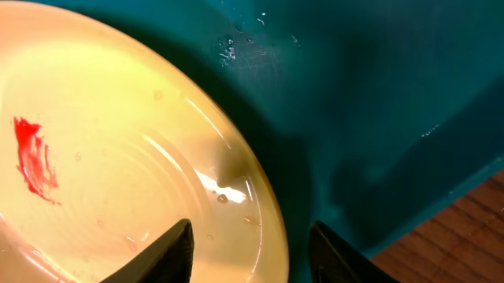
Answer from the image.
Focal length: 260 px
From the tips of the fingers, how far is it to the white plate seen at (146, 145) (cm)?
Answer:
5.5 centimetres
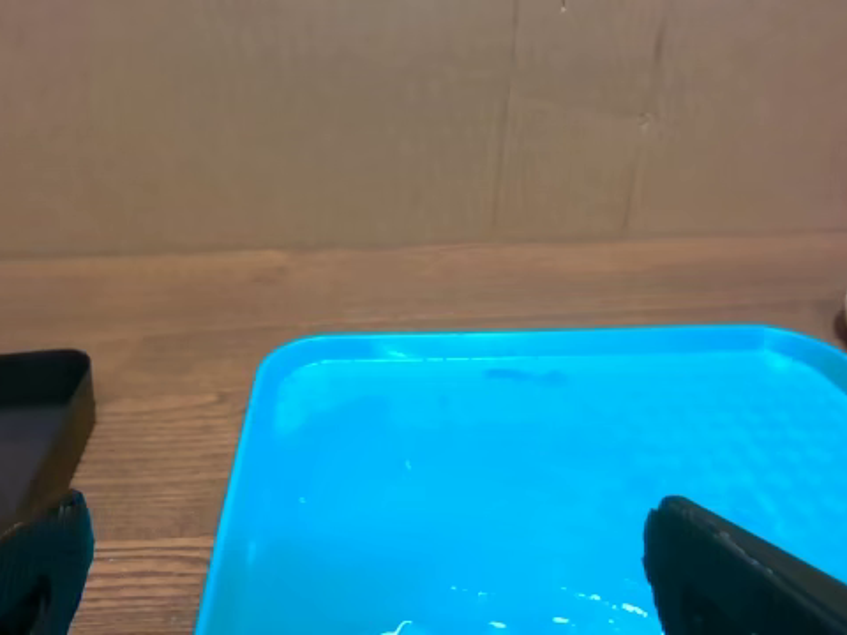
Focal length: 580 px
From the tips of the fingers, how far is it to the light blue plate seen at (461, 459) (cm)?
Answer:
24.9 centimetres
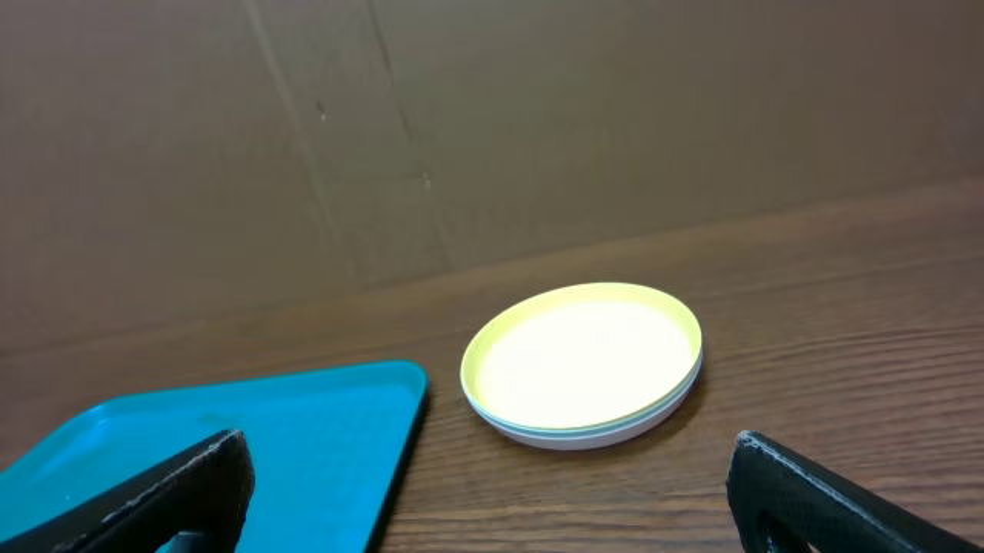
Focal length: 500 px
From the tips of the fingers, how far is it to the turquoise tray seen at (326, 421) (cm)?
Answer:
37.6 centimetres
